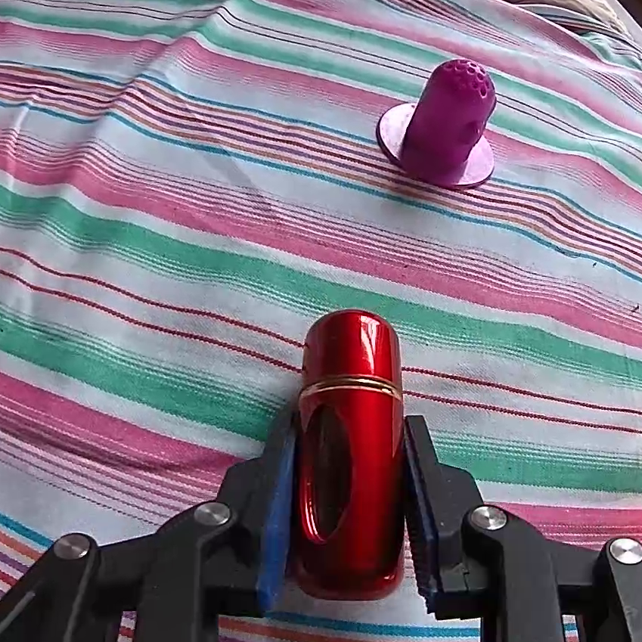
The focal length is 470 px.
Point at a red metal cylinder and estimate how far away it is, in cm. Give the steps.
Location: (351, 442)
Endpoints: (296, 451), (402, 458)
Size in the image = √((402 − 296)² + (458 − 451)²) = 106 px
Actual size ≈ 2.5 cm
Depth = focal length × actual size ÷ size in the image = 470 × 2.5 ÷ 106 = 11.1 cm
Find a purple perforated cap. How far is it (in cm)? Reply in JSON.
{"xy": [445, 125], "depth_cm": 18.0}
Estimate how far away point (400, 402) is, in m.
0.112
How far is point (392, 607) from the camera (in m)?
0.103
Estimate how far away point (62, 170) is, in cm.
14.7
